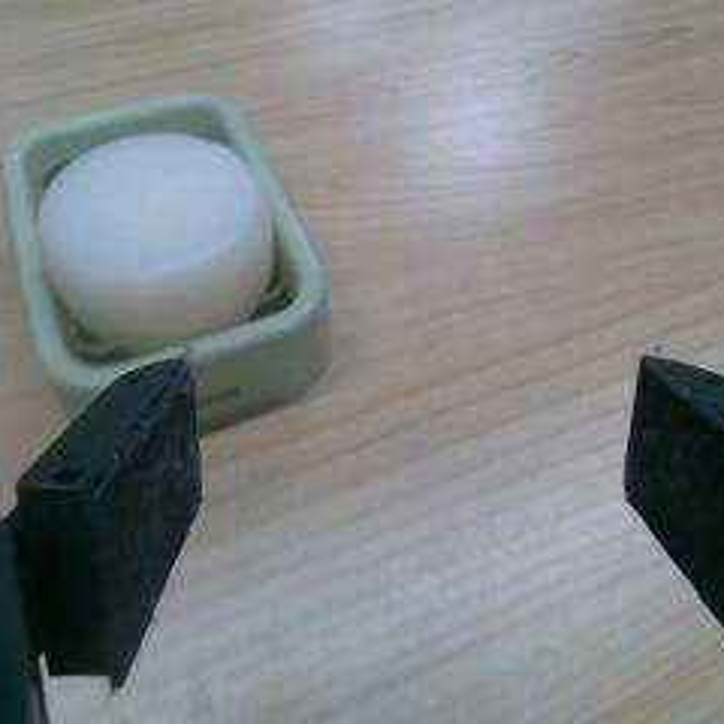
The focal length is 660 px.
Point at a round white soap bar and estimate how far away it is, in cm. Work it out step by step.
Position in the image: (155, 233)
Edges: (45, 272), (267, 205)
Apparent size = √((267 − 45)² + (272 − 205)²) = 232 px
Physical size ≈ 6.4 cm
Depth = focal length × physical size / apparent size = 660 × 6.4 / 232 = 18.2 cm
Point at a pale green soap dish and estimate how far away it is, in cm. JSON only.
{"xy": [285, 345], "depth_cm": 18.6}
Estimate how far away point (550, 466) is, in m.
0.20
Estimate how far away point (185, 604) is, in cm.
17.2
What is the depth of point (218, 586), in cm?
17.4
